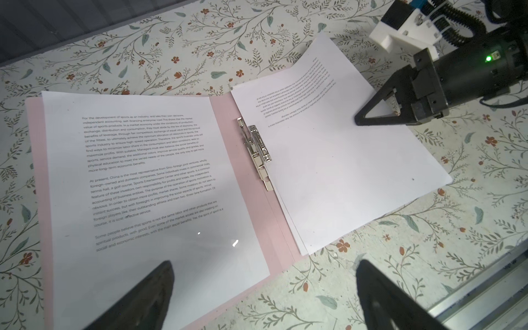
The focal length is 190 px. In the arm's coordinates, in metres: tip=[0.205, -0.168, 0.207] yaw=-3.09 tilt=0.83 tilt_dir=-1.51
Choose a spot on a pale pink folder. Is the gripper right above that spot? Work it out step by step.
Pale pink folder: pixel (225, 128)
Spot straight below the gripper: (265, 252)
Offset right in the picture ≈ -0.066 m
Offset up in the picture ≈ 0.190 m
Picture right, in the arm's axes = (cos(yaw), sin(yaw)) = (cos(-3.09), sin(-3.09)) = (-0.999, -0.052)
Picture up, in the arm's axes = (-sin(yaw), cos(yaw)) = (0.052, -0.999)
Move = offset right × picture right + offset up × picture up = -0.066 × (-0.999, -0.052) + 0.190 × (0.052, -0.999) = (0.076, -0.186) m
Goal = tip + move = (0.205, -0.168) + (0.076, -0.186) = (0.281, -0.354) m
Length of the move = √(0.076² + (-0.186)²) = 0.201 m
Lined up (within 0.02 m)? 0.201 ≥ 0.02, so no
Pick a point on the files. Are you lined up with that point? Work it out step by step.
Files: pixel (143, 186)
Spot straight below the gripper: (265, 252)
Offset right in the picture ≈ -0.158 m
Offset up in the picture ≈ 0.079 m
Picture right, in the arm's axes = (cos(yaw), sin(yaw)) = (cos(-3.09), sin(-3.09)) = (-0.999, -0.052)
Picture up, in the arm's axes = (-sin(yaw), cos(yaw)) = (0.052, -0.999)
Move = offset right × picture right + offset up × picture up = -0.158 × (-0.999, -0.052) + 0.079 × (0.052, -0.999) = (0.162, -0.071) m
Goal = tip + move = (0.205, -0.168) + (0.162, -0.071) = (0.367, -0.239) m
Length of the move = √(0.162² + (-0.071)²) = 0.177 m
Lined up (within 0.02 m)? 0.177 ≥ 0.02, so no
